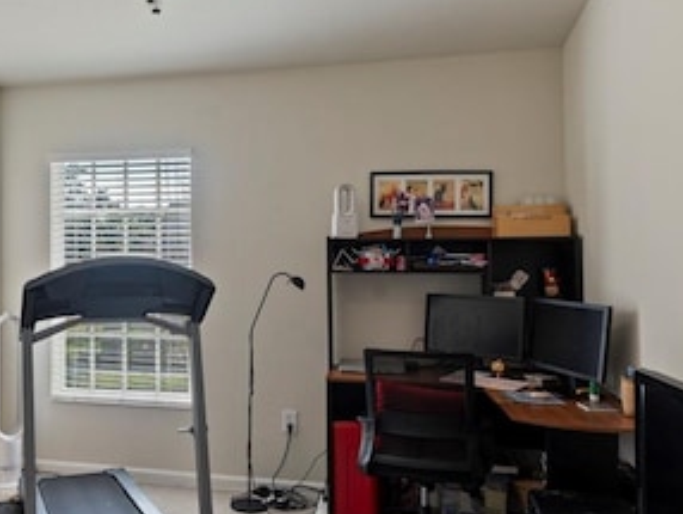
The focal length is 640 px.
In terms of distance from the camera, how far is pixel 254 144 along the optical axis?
422 cm

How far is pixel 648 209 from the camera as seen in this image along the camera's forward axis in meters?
2.86

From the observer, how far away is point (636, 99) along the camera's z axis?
2942mm

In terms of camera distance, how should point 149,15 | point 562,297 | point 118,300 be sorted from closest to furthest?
point 118,300, point 149,15, point 562,297

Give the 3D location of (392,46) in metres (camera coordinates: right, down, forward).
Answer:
(0.25, -1.25, 4.04)

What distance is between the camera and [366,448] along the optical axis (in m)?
3.19

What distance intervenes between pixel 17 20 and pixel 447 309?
293cm

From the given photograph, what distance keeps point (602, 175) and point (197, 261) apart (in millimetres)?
2326

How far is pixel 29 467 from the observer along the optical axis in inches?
95.1

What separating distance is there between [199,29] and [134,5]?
44 centimetres

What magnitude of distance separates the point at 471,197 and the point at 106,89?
8.26ft

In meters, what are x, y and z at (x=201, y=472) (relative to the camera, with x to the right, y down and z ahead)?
(-0.61, 0.93, 2.65)

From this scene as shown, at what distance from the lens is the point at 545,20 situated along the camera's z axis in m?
3.85

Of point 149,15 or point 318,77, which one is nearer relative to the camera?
point 149,15

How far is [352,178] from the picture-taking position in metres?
4.20

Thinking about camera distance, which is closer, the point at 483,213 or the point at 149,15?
the point at 149,15

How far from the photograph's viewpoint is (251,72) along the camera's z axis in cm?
424

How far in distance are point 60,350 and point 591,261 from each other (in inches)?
131

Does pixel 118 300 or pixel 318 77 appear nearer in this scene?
pixel 118 300

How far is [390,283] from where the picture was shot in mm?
4158

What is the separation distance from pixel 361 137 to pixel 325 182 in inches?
14.2

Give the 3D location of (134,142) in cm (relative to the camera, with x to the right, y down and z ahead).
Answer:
(-144, -79, 422)

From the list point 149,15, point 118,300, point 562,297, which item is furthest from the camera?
point 562,297
